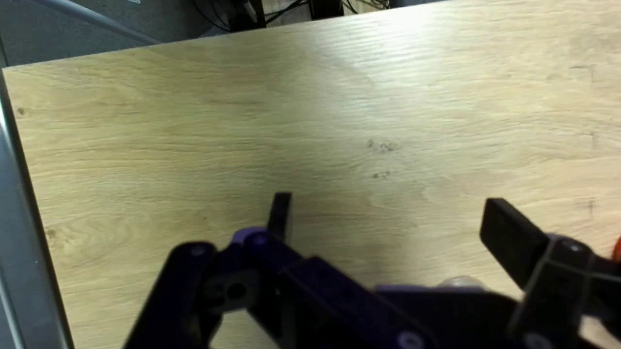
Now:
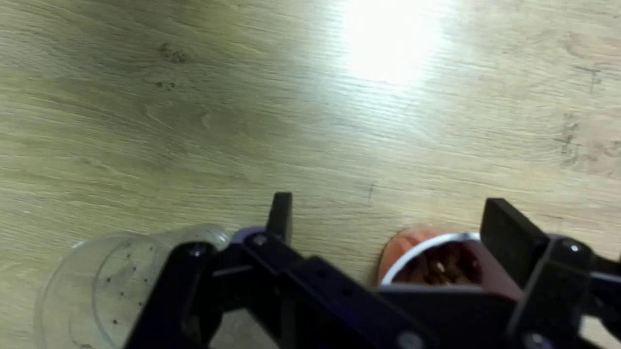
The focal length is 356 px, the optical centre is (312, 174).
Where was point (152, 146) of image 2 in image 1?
[385, 229]
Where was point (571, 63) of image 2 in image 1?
out of view
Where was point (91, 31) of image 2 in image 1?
[298, 149]
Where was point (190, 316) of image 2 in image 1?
on the gripper
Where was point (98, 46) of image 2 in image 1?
[308, 160]
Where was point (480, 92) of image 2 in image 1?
out of view
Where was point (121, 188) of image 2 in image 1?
[367, 272]
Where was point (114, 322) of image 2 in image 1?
out of view
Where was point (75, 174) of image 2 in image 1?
hidden
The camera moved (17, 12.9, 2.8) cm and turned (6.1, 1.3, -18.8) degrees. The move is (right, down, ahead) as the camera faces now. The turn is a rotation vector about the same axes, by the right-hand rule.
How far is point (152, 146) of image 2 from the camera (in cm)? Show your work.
In image 1: (385, 229)
Lens distortion: small
Corrected for the turn = (385, 229) rotated by (-6.1, -1.3, 18.8) degrees = (350, 288)
Parallax in x = 350 - 152 = 198 px
Pixels from centre = 350 - 312 = 38 px
Depth = (focal length * move right - pixels from centre * move ahead) / parallax = (356 * 17 - 38 * 2.8) / 198 = (6052 - 106.4) / 198 = 5945.6 / 198 = 30.0 cm
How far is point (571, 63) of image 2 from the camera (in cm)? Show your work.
In image 1: out of view, so can't triangulate
Estimated depth ~ 28.0 cm
